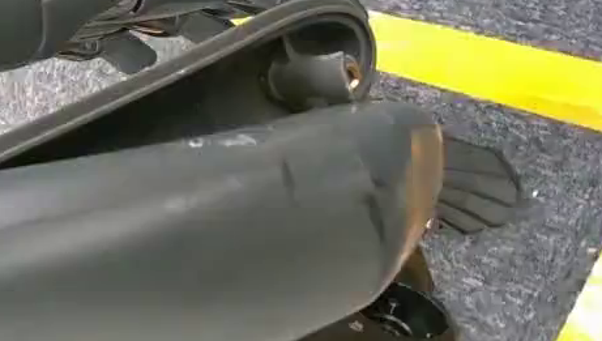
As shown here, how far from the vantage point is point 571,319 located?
0.72 m

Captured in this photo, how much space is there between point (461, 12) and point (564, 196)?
0.24m

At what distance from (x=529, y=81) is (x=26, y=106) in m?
0.81

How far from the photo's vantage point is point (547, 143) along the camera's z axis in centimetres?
67.6

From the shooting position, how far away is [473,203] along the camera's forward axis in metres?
0.72

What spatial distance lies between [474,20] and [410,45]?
7.5 centimetres

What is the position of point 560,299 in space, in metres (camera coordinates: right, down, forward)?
(0.308, 0.156, 0.720)

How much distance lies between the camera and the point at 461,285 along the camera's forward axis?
2.485ft

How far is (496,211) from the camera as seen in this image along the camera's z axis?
2.325ft

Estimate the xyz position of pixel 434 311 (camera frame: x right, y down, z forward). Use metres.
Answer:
(0.066, 0.071, 0.295)

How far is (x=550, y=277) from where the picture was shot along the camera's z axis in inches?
28.18

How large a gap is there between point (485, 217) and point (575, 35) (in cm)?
22.6

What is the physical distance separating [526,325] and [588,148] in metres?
0.24

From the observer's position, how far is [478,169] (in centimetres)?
70.4

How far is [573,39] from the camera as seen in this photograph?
2.108 ft

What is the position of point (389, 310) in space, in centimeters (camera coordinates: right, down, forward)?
(4.4, 7.2, 29.9)

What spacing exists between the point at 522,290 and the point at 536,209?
0.352ft

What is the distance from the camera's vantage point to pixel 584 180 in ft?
2.21
